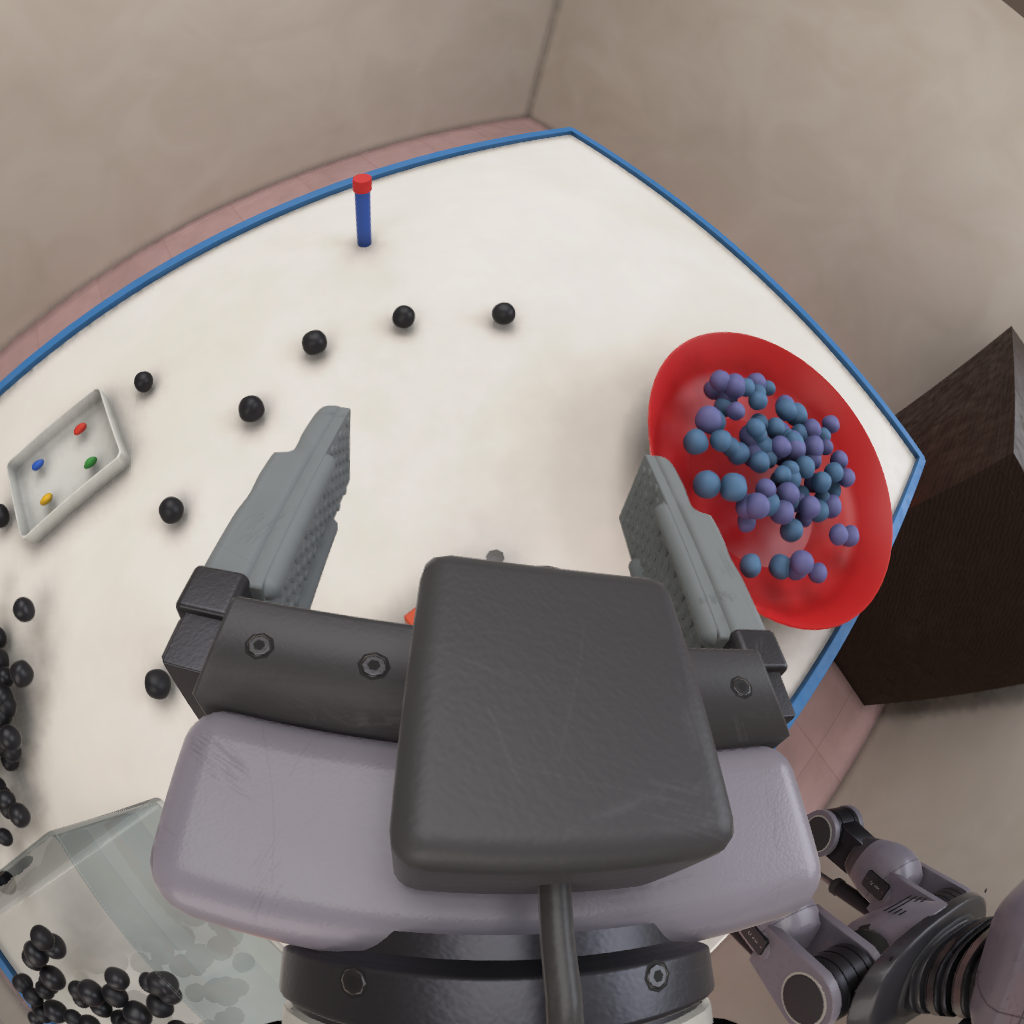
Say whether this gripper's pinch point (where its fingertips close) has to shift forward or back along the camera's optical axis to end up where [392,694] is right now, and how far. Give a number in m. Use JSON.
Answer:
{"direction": "back", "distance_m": 0.094}

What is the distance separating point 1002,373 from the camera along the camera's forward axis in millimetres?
816

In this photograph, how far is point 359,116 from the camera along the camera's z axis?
1.66 m

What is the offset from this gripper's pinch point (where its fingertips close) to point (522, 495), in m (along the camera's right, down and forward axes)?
(0.017, -0.003, 0.374)

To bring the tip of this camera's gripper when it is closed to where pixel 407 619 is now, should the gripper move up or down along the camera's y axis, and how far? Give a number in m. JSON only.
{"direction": "down", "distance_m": 0.101}

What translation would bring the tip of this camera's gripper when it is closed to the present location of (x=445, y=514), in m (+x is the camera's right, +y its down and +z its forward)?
(-0.064, 0.018, 0.350)

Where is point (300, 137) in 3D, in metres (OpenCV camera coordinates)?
(-0.937, -1.660, 1.563)

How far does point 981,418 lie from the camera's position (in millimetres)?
802

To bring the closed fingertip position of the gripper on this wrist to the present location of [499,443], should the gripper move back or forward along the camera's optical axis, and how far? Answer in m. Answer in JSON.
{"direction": "forward", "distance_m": 0.392}

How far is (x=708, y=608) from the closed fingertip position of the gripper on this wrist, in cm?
8.3

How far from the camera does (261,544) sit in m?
0.09

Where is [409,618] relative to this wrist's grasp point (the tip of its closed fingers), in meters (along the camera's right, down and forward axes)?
(-0.076, 0.100, 0.219)

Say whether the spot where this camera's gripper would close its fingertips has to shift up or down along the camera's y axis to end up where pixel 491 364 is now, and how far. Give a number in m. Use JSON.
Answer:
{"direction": "up", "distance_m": 0.169}

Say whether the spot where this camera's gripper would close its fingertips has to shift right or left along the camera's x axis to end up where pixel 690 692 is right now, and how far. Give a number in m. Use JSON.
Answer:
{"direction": "right", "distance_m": 0.025}

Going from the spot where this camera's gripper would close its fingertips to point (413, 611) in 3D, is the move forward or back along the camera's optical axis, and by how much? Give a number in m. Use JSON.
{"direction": "forward", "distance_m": 0.221}

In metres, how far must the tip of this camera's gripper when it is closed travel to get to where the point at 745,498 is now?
0.41

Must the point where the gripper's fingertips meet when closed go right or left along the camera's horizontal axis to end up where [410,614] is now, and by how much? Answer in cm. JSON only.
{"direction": "left", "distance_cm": 7.5}
